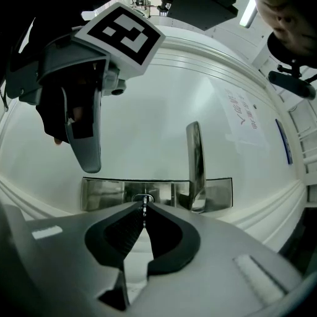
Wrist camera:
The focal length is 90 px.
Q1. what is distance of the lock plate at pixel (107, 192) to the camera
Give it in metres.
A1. ~0.155 metres.

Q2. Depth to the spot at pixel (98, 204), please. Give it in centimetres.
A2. ~14.8 centimetres.

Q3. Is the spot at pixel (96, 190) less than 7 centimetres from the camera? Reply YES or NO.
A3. NO.

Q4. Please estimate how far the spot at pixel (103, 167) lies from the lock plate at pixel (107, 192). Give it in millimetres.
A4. ~52 millimetres.

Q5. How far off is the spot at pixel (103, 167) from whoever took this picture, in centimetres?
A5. ~17.2 centimetres.

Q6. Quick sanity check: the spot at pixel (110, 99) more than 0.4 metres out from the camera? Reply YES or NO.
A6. NO.

